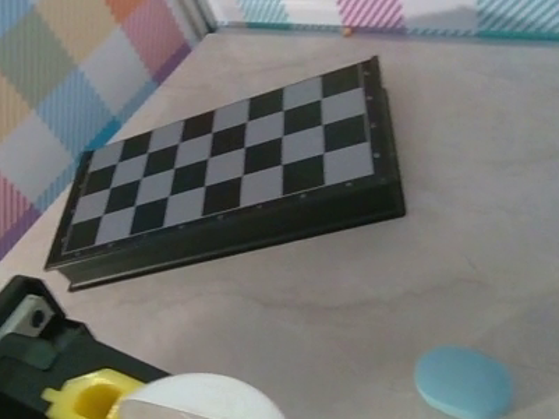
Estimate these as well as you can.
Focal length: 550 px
With the gripper at the image centre, which of its sides is more likely to bump the pale blue pebble-shaped case at (462, 381), left or right?
right
If a slot were just wide enough for the chessboard at (292, 162) to pass through, could the pale blue pebble-shaped case at (462, 381) pass through it too?
yes
At the same range, which of the chessboard at (292, 162) or the pale blue pebble-shaped case at (462, 381) would return more points to a depth camera?
the chessboard
